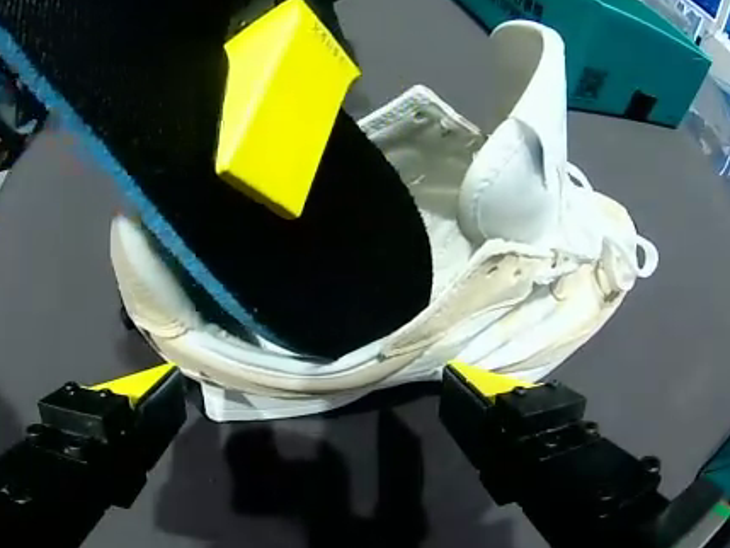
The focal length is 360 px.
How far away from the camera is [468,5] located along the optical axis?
1.489ft

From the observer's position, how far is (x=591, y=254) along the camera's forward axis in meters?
0.129

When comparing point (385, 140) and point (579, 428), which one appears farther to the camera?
point (385, 140)

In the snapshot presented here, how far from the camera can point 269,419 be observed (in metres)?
0.174

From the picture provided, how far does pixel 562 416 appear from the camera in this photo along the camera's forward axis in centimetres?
7.7

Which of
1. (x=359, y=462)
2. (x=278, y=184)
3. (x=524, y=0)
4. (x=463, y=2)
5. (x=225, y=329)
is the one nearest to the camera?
(x=278, y=184)

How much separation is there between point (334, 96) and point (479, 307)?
0.077 m

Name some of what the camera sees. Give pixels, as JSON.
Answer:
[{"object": "black underside", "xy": [153, 72]}]

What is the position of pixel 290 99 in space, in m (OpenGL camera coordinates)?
(-0.013, 0.032, -0.061)

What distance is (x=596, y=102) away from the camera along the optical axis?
1.092 ft

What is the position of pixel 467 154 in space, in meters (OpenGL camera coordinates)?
(0.044, 0.049, -0.142)

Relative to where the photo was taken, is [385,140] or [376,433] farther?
[376,433]

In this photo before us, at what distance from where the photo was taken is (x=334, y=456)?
169mm

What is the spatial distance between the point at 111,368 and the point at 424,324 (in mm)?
185

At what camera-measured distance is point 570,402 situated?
0.078m

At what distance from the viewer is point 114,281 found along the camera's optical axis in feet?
0.653

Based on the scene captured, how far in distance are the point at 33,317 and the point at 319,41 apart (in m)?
0.265

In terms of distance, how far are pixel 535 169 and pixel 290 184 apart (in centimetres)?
6.1
